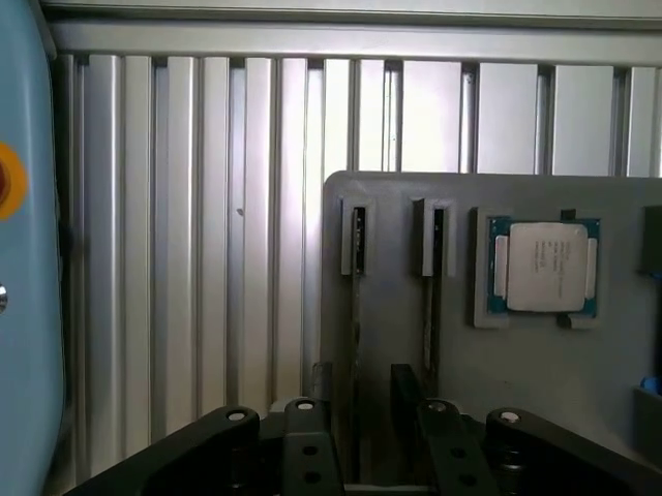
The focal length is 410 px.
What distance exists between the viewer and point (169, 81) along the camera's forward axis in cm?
20.8

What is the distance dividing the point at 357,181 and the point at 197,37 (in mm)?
111

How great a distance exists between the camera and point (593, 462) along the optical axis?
79mm

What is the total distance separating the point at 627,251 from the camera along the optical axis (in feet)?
0.668

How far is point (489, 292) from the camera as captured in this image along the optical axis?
19.4cm

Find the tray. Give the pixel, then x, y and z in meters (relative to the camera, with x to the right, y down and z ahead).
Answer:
(579, 393), at (0.128, 0.072, 0.206)

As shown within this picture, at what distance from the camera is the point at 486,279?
0.194 meters

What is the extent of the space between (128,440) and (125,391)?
0.027 m

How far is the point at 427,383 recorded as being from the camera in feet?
0.655

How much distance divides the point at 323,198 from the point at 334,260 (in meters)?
0.032

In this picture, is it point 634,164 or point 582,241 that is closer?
point 582,241

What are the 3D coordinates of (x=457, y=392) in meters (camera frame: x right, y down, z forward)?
(0.065, 0.071, 0.205)

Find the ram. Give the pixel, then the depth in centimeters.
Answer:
(357,249), 18.6 centimeters

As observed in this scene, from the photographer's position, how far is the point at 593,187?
20.3 cm

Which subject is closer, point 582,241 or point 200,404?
point 582,241

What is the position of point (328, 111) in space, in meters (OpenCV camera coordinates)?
(-0.001, -0.073, 0.210)

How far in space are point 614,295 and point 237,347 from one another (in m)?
0.196

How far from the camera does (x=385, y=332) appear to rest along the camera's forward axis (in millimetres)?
204
